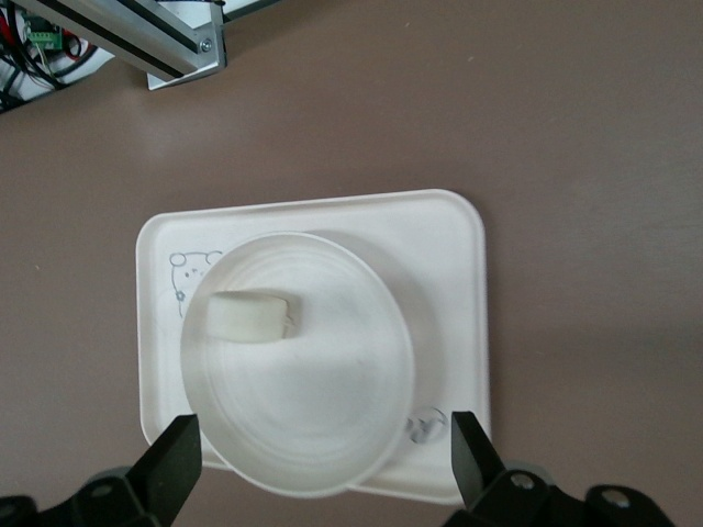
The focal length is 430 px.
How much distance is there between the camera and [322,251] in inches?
13.13

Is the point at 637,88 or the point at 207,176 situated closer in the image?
the point at 637,88

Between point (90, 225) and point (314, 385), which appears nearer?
point (314, 385)

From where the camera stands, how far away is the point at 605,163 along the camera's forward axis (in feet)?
0.885

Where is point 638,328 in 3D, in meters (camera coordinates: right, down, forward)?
(0.178, 0.040, 0.263)

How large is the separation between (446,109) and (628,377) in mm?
215

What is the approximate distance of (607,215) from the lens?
0.883 ft

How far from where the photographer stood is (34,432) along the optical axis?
0.457 metres

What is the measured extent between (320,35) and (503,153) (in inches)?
6.94

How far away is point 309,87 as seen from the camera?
1.128 ft

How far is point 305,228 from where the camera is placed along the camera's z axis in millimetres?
340

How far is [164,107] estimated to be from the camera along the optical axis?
397mm

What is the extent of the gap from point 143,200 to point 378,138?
0.778ft

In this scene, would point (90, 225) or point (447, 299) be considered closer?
point (447, 299)

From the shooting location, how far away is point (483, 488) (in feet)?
0.366

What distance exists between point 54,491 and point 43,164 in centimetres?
35.0

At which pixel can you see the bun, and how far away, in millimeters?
[250, 317], 323 millimeters

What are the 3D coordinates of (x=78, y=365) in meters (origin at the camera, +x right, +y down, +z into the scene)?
(-0.285, 0.103, 0.435)

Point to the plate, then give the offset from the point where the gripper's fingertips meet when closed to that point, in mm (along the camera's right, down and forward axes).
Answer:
(297, 383), offset (-35, 36, 179)
